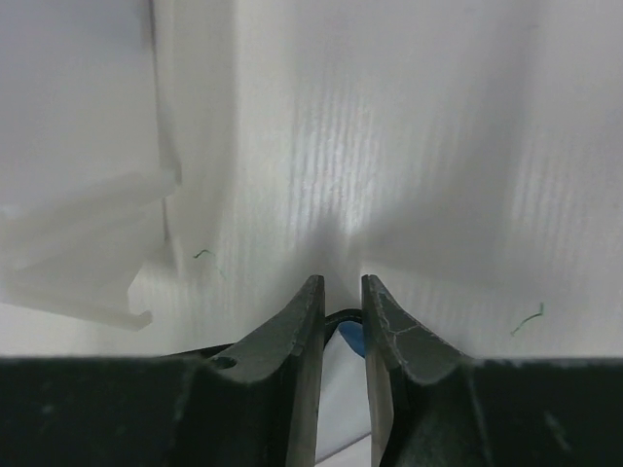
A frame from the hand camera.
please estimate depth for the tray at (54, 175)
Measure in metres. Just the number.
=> 0.128
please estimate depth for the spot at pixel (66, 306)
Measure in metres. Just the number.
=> 0.139
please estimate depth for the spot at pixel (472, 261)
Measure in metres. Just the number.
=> 0.147
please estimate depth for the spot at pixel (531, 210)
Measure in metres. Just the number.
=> 0.134
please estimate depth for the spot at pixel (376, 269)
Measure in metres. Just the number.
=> 0.162
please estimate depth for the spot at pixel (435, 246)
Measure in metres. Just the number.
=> 0.150
